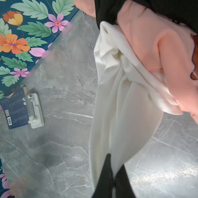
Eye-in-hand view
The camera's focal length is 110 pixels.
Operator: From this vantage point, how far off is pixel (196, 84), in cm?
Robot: 10.2 centimeters
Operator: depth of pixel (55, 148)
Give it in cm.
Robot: 39.5 centimeters
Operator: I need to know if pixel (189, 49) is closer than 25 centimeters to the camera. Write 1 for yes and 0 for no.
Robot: 1
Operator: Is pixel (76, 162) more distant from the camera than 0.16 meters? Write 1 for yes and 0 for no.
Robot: 1
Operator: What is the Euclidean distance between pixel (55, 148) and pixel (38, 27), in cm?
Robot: 34.8 centimeters
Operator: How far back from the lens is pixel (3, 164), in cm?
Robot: 64.2 centimeters
